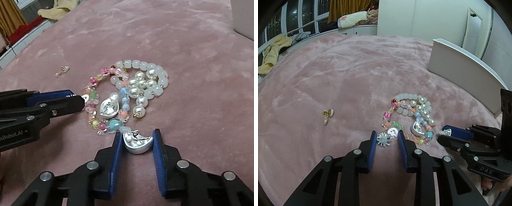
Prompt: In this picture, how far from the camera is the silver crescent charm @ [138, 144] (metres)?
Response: 0.110 m

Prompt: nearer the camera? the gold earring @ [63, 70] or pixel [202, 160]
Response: pixel [202, 160]

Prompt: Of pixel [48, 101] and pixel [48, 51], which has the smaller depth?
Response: pixel [48, 101]

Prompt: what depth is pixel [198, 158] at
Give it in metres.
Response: 0.087 m

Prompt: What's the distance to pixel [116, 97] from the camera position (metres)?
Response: 0.153 m

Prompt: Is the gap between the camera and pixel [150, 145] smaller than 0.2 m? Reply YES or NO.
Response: YES

